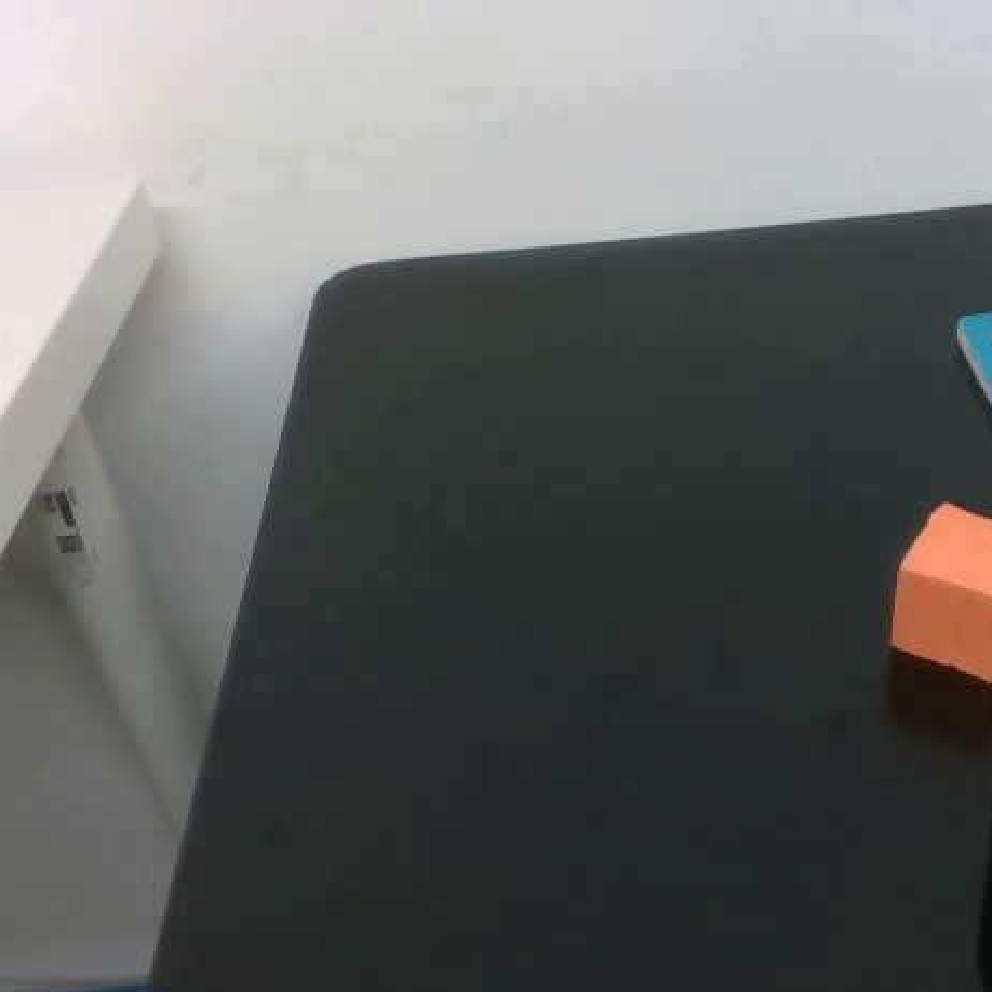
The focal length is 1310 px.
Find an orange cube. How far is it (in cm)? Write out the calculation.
Position in the image: (971, 571)
Edges: (945, 662), (990, 520)
Size in the image = sqrt((990 - 945)^2 + (662 - 520)^2) = 149 px
True size ≈ 4.8 cm
Depth = focal length * true size / size in the image = 1310 * 4.8 / 149 = 42.2 cm
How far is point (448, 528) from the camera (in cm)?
50.2
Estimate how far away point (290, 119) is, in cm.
64.0
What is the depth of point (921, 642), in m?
0.427
